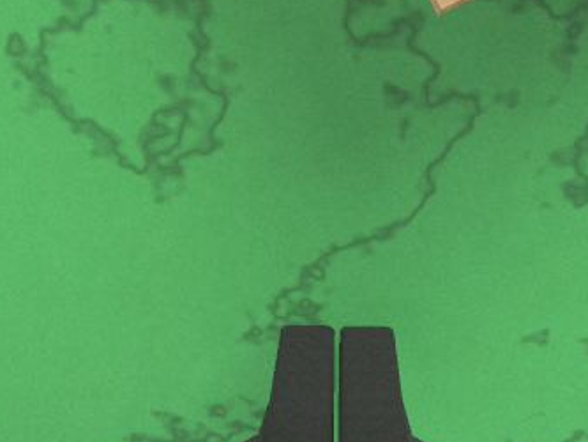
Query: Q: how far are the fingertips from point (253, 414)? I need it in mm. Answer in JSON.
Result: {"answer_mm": 25}
